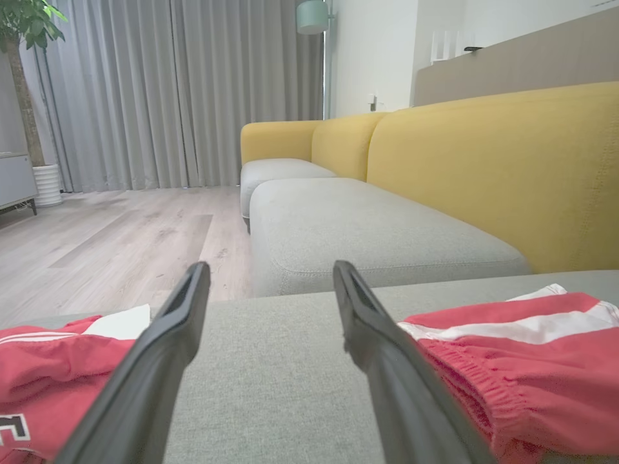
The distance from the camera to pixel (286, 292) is 0.60 m.
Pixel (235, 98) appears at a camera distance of 3.36 m.
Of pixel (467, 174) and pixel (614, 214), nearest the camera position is pixel (614, 214).
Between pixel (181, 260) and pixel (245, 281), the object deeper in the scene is pixel (181, 260).
